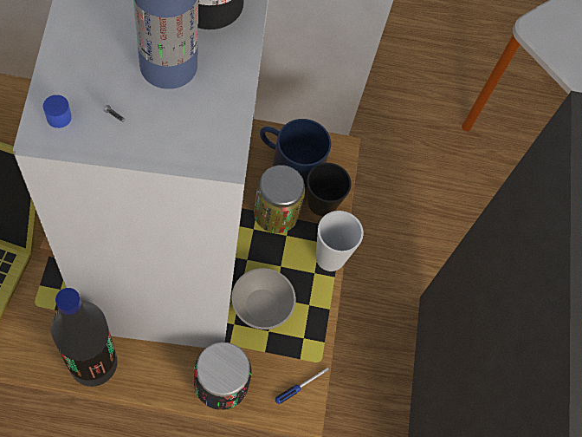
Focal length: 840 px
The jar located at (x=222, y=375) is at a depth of 123cm.
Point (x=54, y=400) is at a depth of 201cm.
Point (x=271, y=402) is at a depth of 132cm.
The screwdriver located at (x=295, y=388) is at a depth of 132cm.
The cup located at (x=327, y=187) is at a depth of 147cm.
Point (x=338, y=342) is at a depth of 215cm.
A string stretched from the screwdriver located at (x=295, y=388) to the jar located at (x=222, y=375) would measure 14cm.
